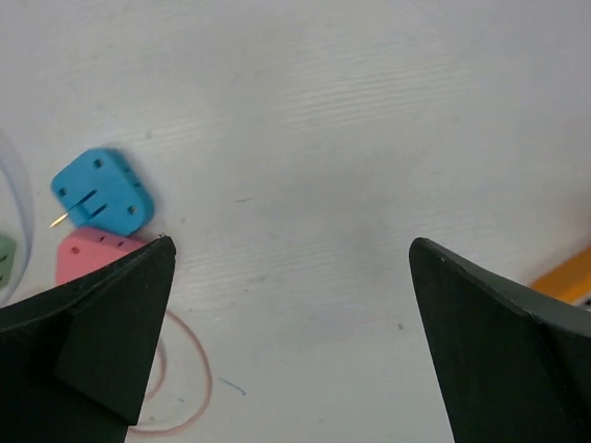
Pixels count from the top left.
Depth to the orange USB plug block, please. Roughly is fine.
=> Estimated at 24 cm.
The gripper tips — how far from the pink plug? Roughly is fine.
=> Distance is 18 cm.
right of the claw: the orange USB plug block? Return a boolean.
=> True
